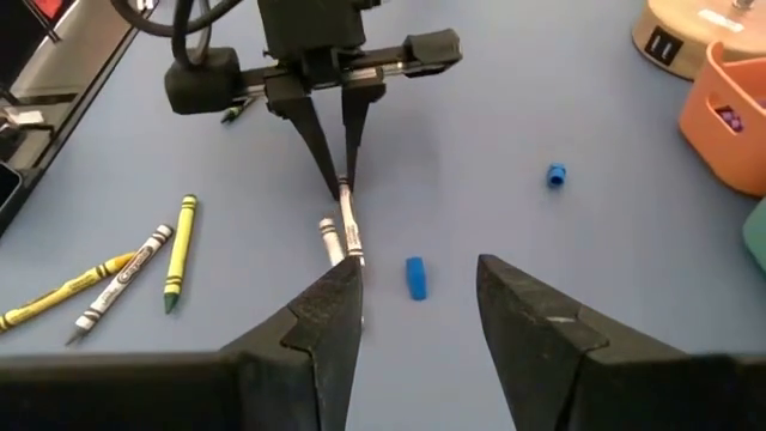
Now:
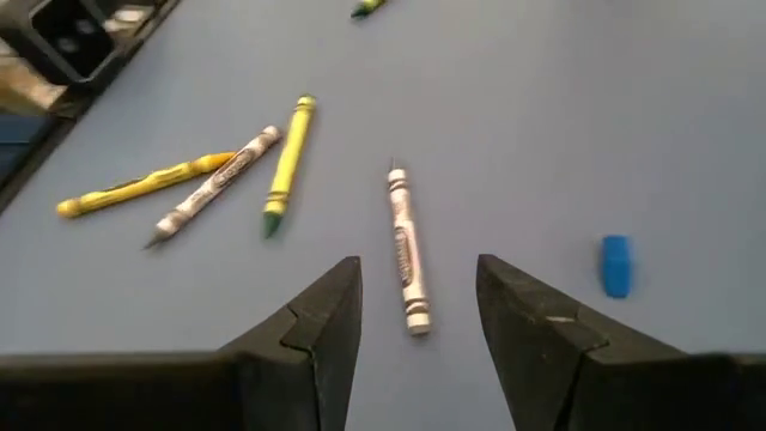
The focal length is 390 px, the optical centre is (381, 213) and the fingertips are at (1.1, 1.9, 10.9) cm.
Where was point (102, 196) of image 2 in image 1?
[22, 312]
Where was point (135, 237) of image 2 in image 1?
[56, 338]
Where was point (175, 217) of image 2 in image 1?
[89, 314]
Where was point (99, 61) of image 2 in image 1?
[6, 198]
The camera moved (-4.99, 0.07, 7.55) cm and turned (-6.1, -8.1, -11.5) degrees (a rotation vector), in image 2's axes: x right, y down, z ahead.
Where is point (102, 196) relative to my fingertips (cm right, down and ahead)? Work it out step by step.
In image 1: (22, 312)
Lens distortion: small
Without the rotation = (22, 312) rotated by (6.1, 8.1, 11.5) degrees = (109, 202)
Disparity in x = 109 − 102 = 7 px, too small to triangulate
Depth by eye ≈ 20.0 cm
Right of the camera ≈ -14.5 cm
Down from the camera ≈ -0.9 cm
Offset = (right, down, depth) − fingertips = (-14.5, -0.9, 20.0) − (1.1, 1.9, 10.9) = (-15.6, -2.8, 9.1) cm
Between the fingers? no
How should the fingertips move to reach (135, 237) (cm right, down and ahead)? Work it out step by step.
In image 1: (56, 338)
Lens distortion: small
Without the rotation = (56, 338) rotated by (6.1, 8.1, 11.5) degrees = (133, 230)
Disparity in y = 230 − 237 = -7 px, too small to triangulate
Depth by eye ≈ 19.3 cm
Right of the camera = (x − centre x) × depth / focal length = (135 − 381) × 19.3 / 390 = -12.2 cm
Down from the camera = (y − centre y) × depth / focal length = (237 − 213) × 19.3 / 390 = 1.2 cm
Offset = (right, down, depth) − fingertips = (-12.2, 1.2, 19.3) − (1.1, 1.9, 10.9) = (-13.3, -0.7, 8.4) cm
Between the fingers? no
